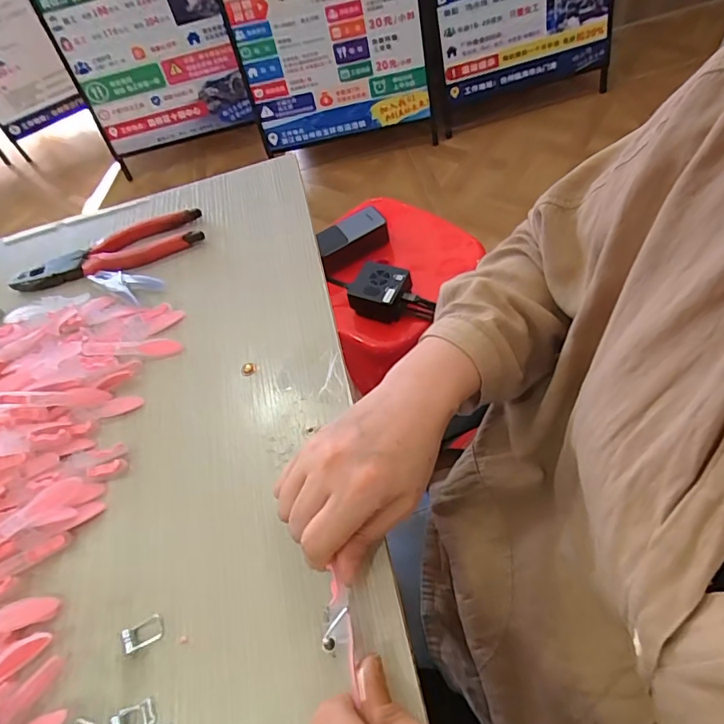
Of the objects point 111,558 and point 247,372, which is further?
point 247,372

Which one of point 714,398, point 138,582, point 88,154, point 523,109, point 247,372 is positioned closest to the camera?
point 714,398

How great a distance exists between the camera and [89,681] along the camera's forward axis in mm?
296

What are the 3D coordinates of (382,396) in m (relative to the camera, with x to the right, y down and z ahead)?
(0.013, 0.021, 0.309)

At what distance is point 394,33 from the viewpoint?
1535mm

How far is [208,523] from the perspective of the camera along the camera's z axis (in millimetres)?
335

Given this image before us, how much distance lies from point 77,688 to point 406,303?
55.2 centimetres

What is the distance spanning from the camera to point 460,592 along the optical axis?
1.360 feet

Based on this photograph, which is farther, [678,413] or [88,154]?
[88,154]

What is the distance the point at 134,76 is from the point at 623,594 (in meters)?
2.140

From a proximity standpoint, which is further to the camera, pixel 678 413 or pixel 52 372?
pixel 52 372

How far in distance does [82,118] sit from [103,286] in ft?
7.348

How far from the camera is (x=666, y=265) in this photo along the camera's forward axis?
23.3 cm

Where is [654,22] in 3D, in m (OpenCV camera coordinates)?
(1.108, -1.283, 1.752)

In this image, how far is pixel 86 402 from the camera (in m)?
0.389

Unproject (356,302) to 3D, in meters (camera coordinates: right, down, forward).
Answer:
(-0.008, -0.088, 0.708)

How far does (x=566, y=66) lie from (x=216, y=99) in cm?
131.6

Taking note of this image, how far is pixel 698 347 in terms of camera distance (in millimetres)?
210

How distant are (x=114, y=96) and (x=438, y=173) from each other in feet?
3.948

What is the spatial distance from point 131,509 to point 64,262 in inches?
10.42

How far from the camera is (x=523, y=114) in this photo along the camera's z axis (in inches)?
69.02

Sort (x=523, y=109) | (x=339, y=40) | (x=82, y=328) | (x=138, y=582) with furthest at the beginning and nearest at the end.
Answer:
(x=523, y=109)
(x=339, y=40)
(x=82, y=328)
(x=138, y=582)

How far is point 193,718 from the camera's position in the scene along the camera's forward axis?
0.278 m
